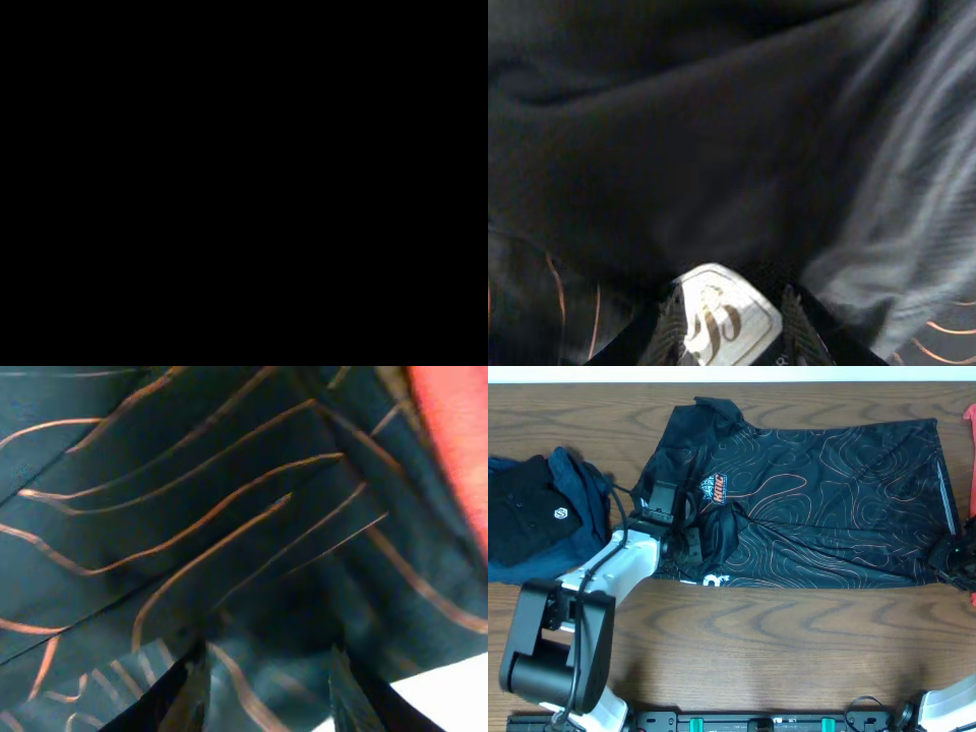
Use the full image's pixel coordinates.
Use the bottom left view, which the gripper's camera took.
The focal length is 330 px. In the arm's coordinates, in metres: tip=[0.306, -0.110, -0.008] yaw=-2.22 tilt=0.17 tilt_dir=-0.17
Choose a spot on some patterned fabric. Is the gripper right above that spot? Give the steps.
Patterned fabric: pixel (199, 498)
Spot straight below the gripper: (266, 668)
Error right in the image: about -0.018 m
Error up in the image: about 0.048 m
Image right, in the arm's axes = (cos(yaw), sin(yaw)) = (cos(-2.22), sin(-2.22)) = (-0.605, -0.797)
Image up, in the arm's axes = (-sin(yaw), cos(yaw)) = (0.797, -0.605)
Move = error right * image right + error up * image up = -0.018 * (-0.605, -0.797) + 0.048 * (0.797, -0.605) = (0.049, -0.015) m
Goal = tip + move = (0.306, -0.110) + (0.049, -0.015) = (0.355, -0.125) m
Length of the move = sqrt(0.049^2 + (-0.015)^2) = 0.051 m
Lined up (within 0.02 m)? 0.051 >= 0.02, so no
